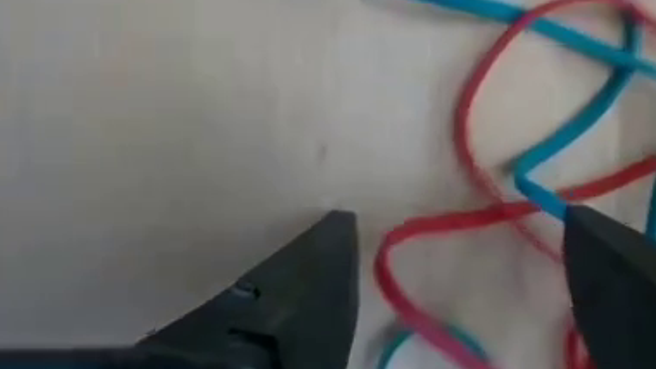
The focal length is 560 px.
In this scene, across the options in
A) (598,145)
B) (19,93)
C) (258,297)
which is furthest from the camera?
(598,145)

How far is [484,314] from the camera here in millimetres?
114

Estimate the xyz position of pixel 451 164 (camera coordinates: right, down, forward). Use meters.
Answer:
(0.025, -0.004, 0.111)

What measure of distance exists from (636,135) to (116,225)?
108mm

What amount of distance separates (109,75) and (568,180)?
0.301 feet

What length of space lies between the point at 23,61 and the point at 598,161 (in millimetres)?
111

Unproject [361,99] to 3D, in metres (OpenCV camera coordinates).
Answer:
(0.007, -0.016, 0.107)

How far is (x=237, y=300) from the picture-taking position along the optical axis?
0.071 metres

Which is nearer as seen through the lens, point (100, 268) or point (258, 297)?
point (258, 297)

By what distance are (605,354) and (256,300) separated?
0.183ft

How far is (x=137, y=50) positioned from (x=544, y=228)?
0.086m

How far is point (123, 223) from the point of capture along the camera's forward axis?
100 mm

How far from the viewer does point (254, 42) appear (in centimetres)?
10.2

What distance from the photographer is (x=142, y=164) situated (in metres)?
0.100

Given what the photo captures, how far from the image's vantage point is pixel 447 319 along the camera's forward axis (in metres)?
0.112

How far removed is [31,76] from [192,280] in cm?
4.2

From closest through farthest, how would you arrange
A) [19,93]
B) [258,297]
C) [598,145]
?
[258,297]
[19,93]
[598,145]

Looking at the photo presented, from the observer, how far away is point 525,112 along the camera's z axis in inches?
4.46

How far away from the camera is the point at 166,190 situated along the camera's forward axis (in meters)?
0.101

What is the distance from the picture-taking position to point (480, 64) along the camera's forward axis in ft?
0.363

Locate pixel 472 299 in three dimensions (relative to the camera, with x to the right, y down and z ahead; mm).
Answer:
(30, 23, 113)

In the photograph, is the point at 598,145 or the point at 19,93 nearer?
the point at 19,93

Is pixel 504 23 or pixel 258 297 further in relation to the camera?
pixel 504 23
